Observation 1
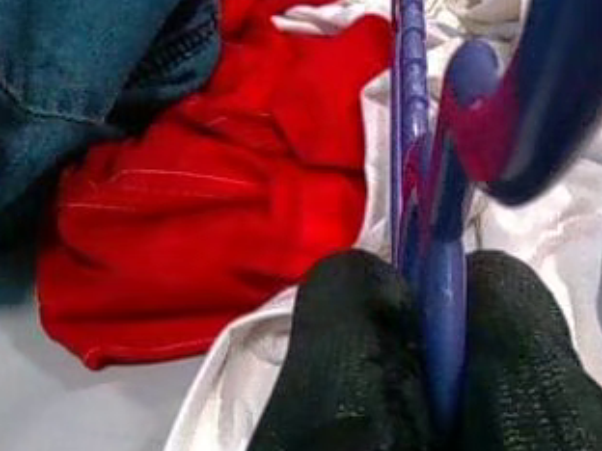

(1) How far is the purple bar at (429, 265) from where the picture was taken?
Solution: The depth at the purple bar at (429, 265) is 7.6 centimetres.
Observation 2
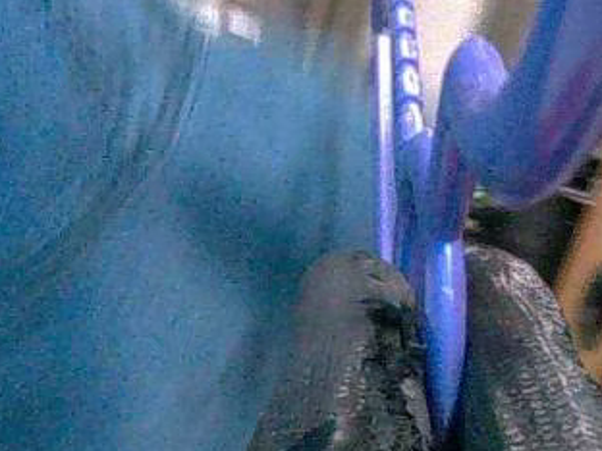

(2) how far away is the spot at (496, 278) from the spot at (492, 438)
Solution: A straight line from the spot at (492, 438) to the spot at (496, 278) would be 2.0 centimetres long.
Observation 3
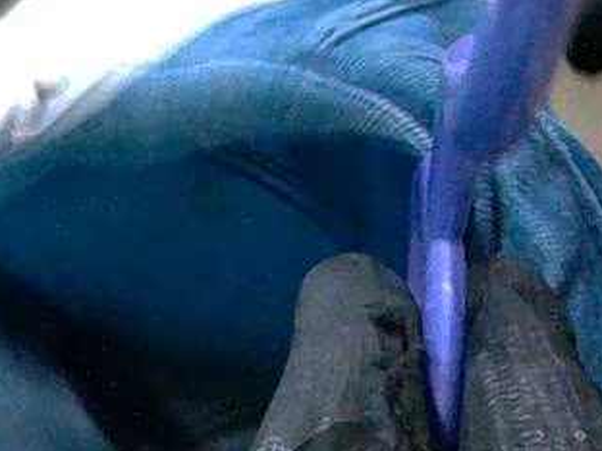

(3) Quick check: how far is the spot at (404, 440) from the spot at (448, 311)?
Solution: Straight-line distance, the spot at (404, 440) to the spot at (448, 311): 1.5 centimetres.
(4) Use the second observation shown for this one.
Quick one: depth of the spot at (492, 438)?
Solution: The distance from the camera to the spot at (492, 438) is 6.1 centimetres.
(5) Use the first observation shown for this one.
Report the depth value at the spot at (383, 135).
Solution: The spot at (383, 135) has a depth from the camera of 26.2 centimetres.
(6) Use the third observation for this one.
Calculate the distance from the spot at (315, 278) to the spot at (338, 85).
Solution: Between the spot at (315, 278) and the spot at (338, 85), the distance is 4.5 centimetres.
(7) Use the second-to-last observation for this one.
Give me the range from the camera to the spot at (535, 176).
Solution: Relative to the camera, the spot at (535, 176) sits at a depth of 5.5 centimetres.
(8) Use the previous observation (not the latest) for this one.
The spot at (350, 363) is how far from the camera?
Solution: The range from the camera to the spot at (350, 363) is 6.8 centimetres.
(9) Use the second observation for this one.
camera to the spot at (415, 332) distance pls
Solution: The depth at the spot at (415, 332) is 7.3 centimetres.
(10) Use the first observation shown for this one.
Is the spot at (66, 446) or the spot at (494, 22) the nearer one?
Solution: Of the spot at (494, 22) and the spot at (66, 446), the one nearer the lens is the spot at (66, 446).
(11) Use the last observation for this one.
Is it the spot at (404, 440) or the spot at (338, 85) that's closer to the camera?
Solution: Of the spot at (404, 440) and the spot at (338, 85), the lower depth value goes to the spot at (404, 440).
